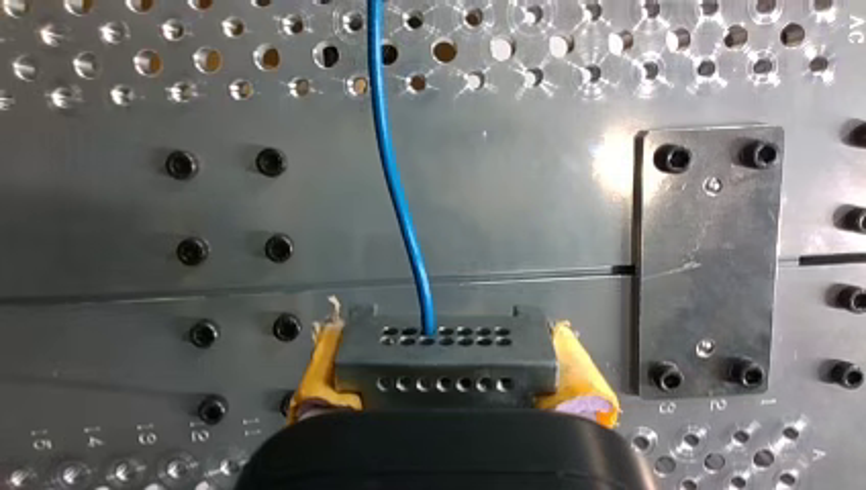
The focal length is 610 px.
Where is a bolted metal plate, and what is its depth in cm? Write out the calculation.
Position in the image: (707, 258)
Opposite edges: (708, 127), (708, 395)
Apparent span = 395 - 127 = 268 px
Physical span ≈ 9.9 cm
Distance from the camera = focal length * physical span / apparent span = 610 * 9.9 / 268 = 22.5 cm
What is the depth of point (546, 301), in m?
0.230
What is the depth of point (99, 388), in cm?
23.1
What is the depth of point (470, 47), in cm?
21.0
